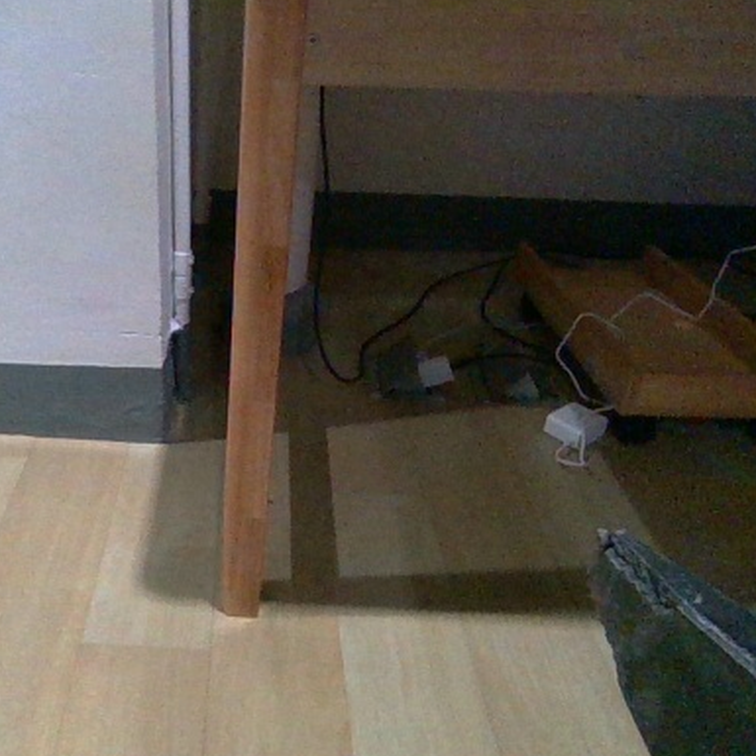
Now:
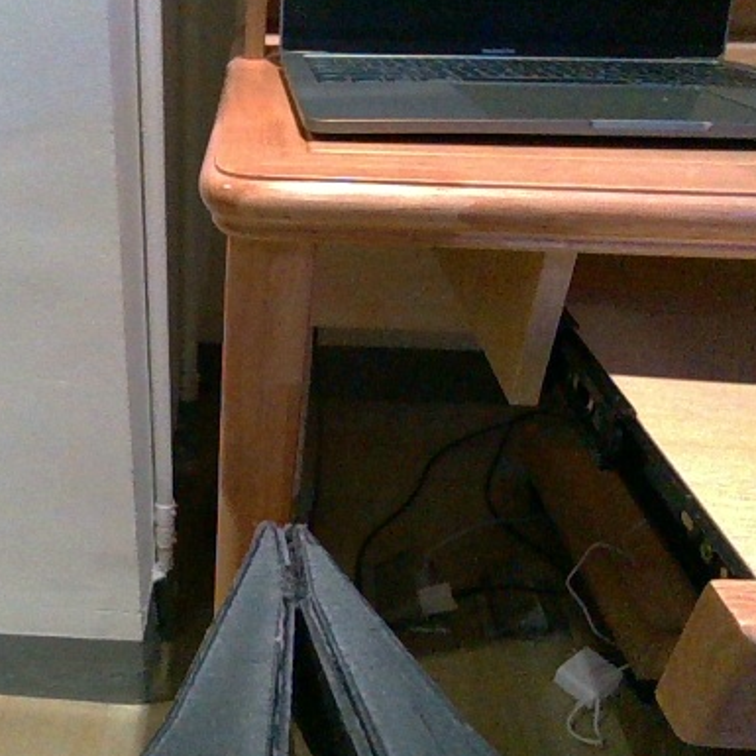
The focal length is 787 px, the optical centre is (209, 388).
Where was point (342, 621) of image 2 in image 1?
on the gripper
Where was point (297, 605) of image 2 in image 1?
on the gripper
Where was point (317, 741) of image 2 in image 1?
on the gripper
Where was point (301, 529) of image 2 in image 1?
on the gripper
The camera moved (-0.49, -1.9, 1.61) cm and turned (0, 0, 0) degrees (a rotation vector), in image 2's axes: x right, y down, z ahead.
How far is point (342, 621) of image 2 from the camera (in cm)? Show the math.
In image 1: it moves with the camera, so can't triangulate
Estimated depth ≈ 7.9 cm
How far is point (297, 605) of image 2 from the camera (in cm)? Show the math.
In image 1: it moves with the camera, so can't triangulate
Estimated depth ≈ 8.2 cm
